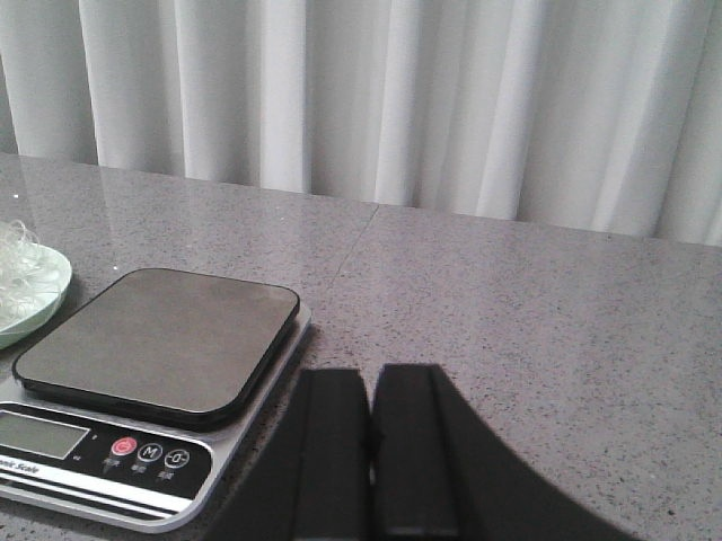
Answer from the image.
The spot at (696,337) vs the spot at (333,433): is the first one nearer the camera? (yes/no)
no
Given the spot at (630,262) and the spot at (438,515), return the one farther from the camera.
The spot at (630,262), by depth.
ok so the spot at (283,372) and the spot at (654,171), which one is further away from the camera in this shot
The spot at (654,171) is the more distant one.
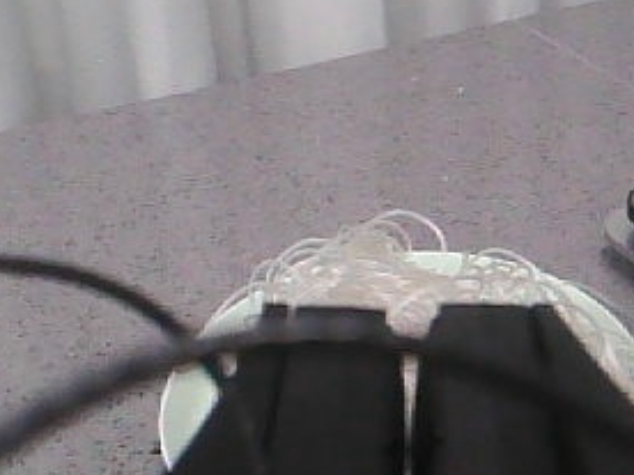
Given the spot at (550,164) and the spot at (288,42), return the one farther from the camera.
The spot at (288,42), by depth.
